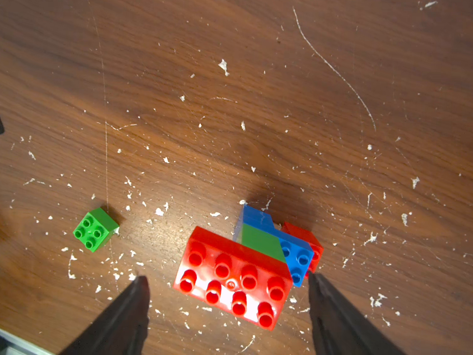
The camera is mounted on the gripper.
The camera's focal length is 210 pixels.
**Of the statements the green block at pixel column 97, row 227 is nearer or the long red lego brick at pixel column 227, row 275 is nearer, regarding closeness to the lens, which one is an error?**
The green block is nearer

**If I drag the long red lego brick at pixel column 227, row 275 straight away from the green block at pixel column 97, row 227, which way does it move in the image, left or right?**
Right

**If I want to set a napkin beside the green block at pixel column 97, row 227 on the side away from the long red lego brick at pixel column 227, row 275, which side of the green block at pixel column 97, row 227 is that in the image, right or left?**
Left

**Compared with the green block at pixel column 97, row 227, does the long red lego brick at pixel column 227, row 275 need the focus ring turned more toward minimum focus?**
Yes

